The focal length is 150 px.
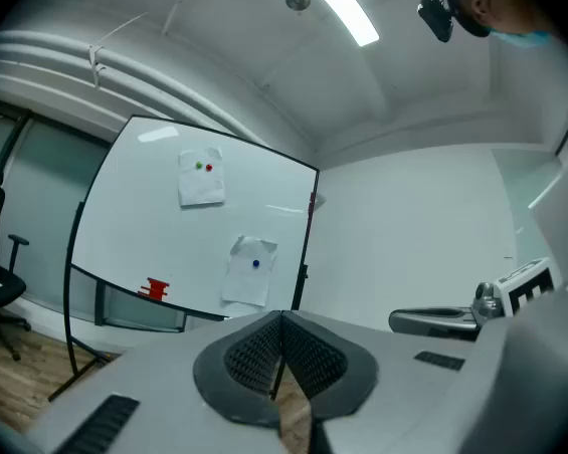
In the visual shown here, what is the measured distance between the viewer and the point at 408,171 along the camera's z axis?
1.25 m

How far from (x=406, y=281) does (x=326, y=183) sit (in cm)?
155.1

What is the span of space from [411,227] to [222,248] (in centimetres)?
145.4

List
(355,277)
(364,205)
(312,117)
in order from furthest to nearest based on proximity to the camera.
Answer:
1. (312,117)
2. (364,205)
3. (355,277)

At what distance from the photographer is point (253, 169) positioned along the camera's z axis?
747 mm

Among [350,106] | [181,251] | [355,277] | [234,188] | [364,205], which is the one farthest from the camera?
[350,106]

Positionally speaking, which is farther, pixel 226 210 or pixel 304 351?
pixel 226 210

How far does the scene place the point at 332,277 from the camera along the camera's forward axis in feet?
4.88

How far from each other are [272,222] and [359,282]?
3.507ft

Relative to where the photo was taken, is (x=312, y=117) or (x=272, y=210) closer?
(x=272, y=210)

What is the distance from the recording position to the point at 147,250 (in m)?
0.51

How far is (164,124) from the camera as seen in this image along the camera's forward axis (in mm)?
615

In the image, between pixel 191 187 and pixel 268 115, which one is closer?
pixel 191 187

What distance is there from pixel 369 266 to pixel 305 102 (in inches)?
89.85

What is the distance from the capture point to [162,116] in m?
0.83

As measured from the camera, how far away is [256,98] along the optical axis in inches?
65.81

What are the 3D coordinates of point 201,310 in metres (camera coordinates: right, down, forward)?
(-0.353, 0.357, 0.544)

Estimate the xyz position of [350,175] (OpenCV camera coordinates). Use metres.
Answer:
(0.838, -0.662, 1.803)

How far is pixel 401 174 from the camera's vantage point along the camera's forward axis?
1.31m

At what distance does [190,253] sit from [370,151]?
2160 mm

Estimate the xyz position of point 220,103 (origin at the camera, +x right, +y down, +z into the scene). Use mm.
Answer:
(-676, -1359, 1340)

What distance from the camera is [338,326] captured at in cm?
7.5

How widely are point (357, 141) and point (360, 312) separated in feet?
7.07
